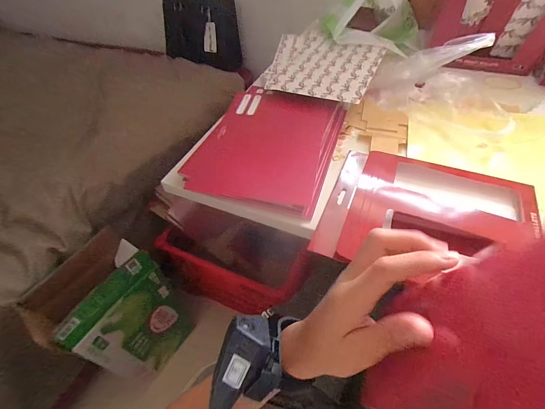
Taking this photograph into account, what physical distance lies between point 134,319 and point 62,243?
7.94 inches

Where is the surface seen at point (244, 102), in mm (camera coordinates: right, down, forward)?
(-51, -185, 507)

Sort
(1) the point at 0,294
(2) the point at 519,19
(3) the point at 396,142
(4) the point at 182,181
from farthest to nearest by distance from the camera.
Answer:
1. (1) the point at 0,294
2. (2) the point at 519,19
3. (3) the point at 396,142
4. (4) the point at 182,181

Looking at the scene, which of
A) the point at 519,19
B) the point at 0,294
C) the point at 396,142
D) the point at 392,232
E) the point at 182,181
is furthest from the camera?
the point at 0,294

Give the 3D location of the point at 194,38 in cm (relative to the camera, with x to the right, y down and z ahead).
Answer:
(-26.8, -57.4, 95.9)

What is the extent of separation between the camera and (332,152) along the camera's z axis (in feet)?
1.43

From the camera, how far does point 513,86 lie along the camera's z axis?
55.1cm

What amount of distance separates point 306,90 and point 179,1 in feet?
2.38

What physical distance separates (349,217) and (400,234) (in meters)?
0.16

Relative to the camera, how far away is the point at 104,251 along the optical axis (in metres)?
0.57

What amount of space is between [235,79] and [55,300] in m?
0.76

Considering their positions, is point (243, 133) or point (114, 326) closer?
point (243, 133)

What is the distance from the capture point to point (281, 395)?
326 mm

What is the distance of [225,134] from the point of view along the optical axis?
1.511 ft

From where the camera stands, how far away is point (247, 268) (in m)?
0.72

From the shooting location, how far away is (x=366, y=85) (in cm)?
49.3

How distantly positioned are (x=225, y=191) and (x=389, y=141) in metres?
0.27

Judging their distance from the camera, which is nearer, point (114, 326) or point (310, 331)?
point (310, 331)

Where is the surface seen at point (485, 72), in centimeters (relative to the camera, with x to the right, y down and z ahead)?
(45.2, -27.9, 58.9)

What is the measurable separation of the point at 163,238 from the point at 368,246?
57.8cm

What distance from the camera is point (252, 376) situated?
0.20 meters

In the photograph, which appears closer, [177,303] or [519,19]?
[519,19]

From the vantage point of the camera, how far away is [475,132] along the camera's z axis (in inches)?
17.23
